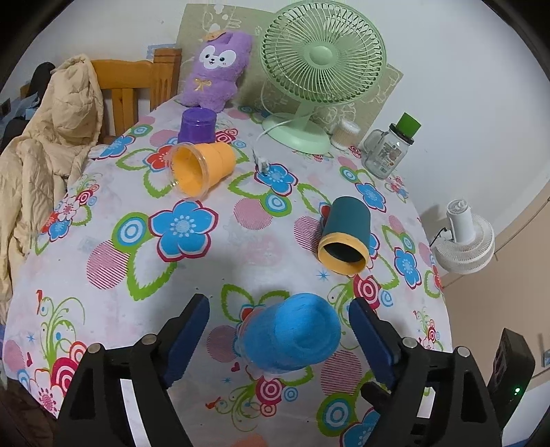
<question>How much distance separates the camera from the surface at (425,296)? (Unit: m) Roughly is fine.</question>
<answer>0.31</answer>
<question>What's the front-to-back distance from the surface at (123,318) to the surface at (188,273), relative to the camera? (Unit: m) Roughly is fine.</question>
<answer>0.05</answer>
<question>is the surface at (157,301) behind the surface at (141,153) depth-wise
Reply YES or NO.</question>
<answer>NO</answer>
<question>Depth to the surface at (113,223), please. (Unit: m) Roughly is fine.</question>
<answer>0.21</answer>
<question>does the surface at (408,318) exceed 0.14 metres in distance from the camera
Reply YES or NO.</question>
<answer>YES</answer>
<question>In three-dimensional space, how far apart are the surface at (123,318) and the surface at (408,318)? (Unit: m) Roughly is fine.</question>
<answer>0.38</answer>
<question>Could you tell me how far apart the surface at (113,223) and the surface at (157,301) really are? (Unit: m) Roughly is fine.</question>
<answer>0.12</answer>
